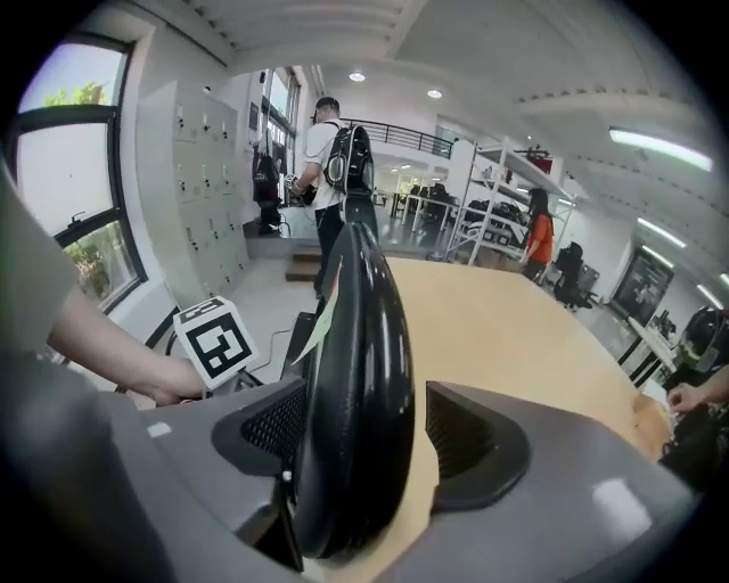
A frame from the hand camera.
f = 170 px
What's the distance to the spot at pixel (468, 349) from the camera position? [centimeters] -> 32.7
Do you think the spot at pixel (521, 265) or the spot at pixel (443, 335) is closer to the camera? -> spot at pixel (443, 335)
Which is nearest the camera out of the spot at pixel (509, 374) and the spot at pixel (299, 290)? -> spot at pixel (509, 374)
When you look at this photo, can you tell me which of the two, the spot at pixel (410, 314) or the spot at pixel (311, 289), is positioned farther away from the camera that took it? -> spot at pixel (311, 289)
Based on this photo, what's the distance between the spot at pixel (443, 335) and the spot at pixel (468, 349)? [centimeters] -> 6.2
